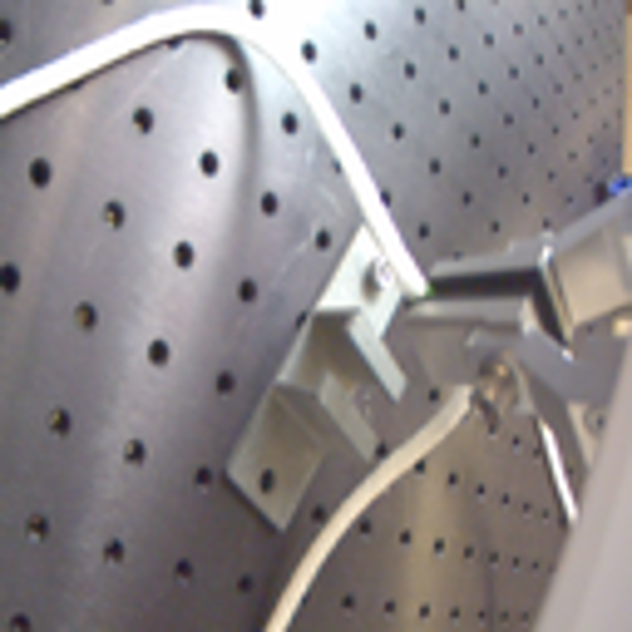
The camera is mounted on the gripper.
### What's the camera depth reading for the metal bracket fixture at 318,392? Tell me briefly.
In camera coordinates, the metal bracket fixture at 318,392 has a depth of 160 millimeters.

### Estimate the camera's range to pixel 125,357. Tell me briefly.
The z-distance from the camera to pixel 125,357 is 151 millimeters.

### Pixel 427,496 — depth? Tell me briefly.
Along the camera's viewing axis, pixel 427,496 is 229 millimeters out.

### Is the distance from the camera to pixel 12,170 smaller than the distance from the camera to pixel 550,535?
Yes.

